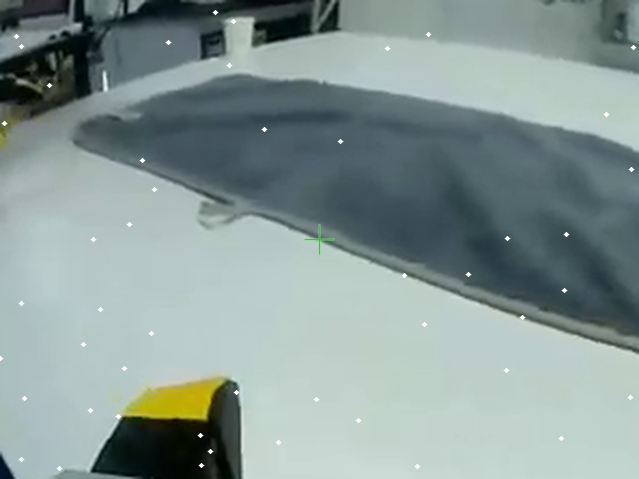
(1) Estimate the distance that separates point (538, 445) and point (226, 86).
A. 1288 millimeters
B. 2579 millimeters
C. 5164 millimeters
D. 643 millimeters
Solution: D.
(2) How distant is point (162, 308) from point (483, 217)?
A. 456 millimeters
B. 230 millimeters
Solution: B.
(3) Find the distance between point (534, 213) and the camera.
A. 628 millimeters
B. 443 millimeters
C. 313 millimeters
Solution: C.
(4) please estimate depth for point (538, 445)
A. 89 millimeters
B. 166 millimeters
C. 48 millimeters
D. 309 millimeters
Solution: B.
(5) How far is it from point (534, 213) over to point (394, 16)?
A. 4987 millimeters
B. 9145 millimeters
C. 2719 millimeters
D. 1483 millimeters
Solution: C.
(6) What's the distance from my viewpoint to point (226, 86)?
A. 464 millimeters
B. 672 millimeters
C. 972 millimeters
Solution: B.
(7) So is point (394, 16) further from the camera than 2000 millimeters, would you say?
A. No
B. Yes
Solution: B.
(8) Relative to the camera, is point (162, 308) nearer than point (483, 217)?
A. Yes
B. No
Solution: A.
